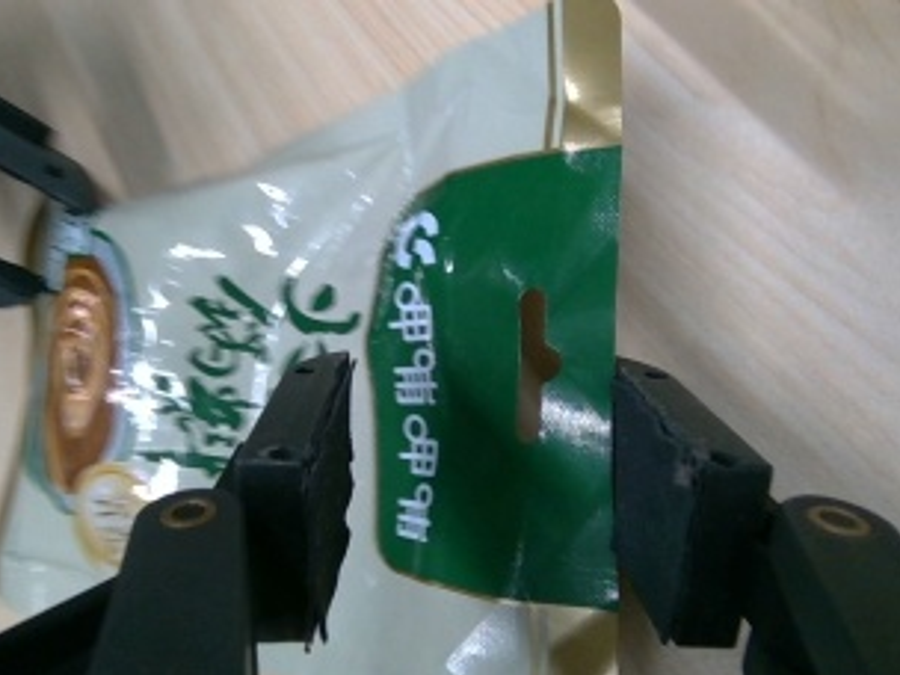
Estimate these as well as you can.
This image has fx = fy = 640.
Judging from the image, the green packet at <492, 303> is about 7.8 cm long.
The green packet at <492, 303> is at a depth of 11.4 cm.
